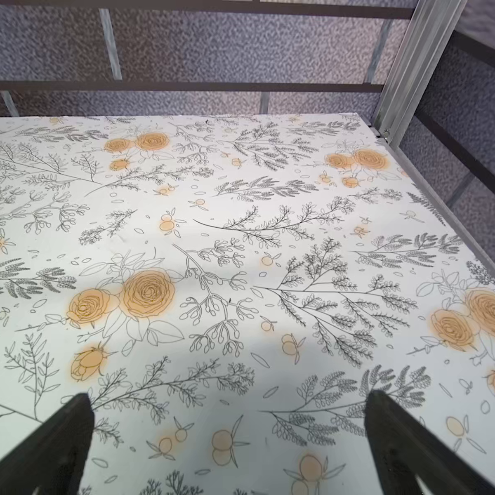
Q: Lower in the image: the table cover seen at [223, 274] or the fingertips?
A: The fingertips
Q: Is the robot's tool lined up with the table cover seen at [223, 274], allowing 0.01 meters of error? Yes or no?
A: No
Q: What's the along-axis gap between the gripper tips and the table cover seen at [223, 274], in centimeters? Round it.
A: 12 centimeters
